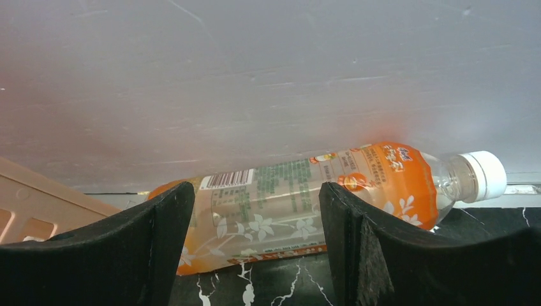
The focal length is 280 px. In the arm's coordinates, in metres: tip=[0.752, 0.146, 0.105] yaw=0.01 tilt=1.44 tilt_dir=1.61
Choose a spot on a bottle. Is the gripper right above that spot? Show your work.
Bottle: pixel (256, 220)
Where the gripper would land: (263, 199)
Offset right in the image ≈ -0.005 m
Offset up in the image ≈ -0.012 m
Image right, in the arm's axes = (cos(yaw), sin(yaw)) = (cos(0.01), sin(0.01)) = (1.000, 0.010)
Image up, in the arm's axes = (-sin(yaw), cos(yaw)) = (-0.010, 1.000)
Move = offset right × image right + offset up × image up = -0.005 × (1.000, 0.010) + (-0.012) × (-0.010, 1.000) = (-0.005, -0.012) m
Goal = tip + move = (0.752, 0.146) + (-0.005, -0.012) = (0.747, 0.134) m
Length of the move = √((-0.005)² + (-0.012)²) = 0.013 m
Lined up (within 0.02 m)? 0.013 < 0.02, so yes
